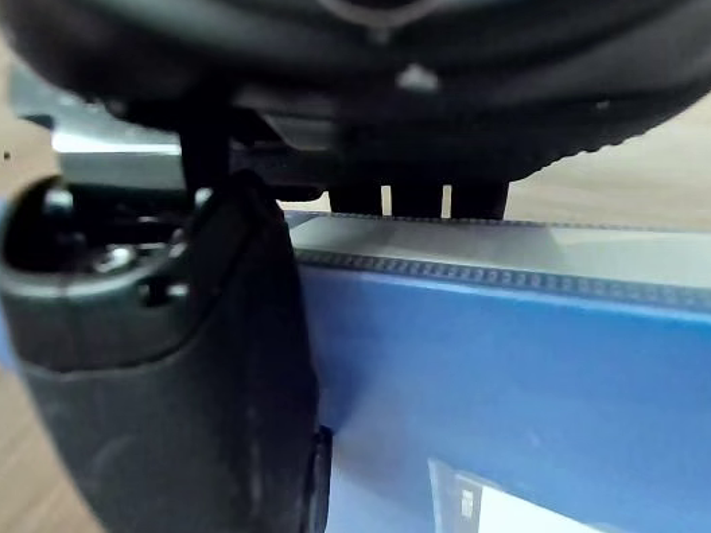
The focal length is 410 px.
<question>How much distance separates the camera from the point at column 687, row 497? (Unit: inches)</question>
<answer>2.8</answer>
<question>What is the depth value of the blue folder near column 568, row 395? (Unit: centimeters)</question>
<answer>6.9</answer>
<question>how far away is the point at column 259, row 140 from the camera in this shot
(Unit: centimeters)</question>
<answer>7.1</answer>
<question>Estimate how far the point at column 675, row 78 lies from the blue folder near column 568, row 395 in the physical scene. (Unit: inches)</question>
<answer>2.1</answer>
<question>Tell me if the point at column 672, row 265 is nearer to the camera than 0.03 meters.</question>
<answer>No</answer>
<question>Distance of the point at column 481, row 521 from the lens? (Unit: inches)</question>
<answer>3.5</answer>
